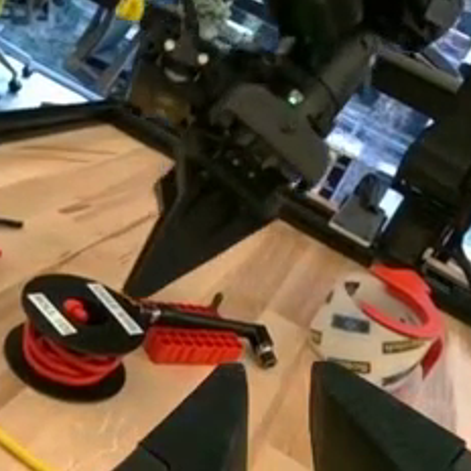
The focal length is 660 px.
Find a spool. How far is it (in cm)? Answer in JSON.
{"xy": [78, 333], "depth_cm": 32.6}
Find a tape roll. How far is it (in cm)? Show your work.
Pixel: (380, 325)
Opposite edges: (327, 295), (440, 350)
Size in pixels = √((440 − 327)² + (350 − 295)²) = 126 px
Actual size ≈ 9.4 cm
Depth = focal length × actual size ÷ size in pixels = 660 × 9.4 ÷ 126 = 49.2 cm
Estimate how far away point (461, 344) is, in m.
0.642
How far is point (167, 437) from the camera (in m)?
0.075
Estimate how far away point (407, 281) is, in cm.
53.2
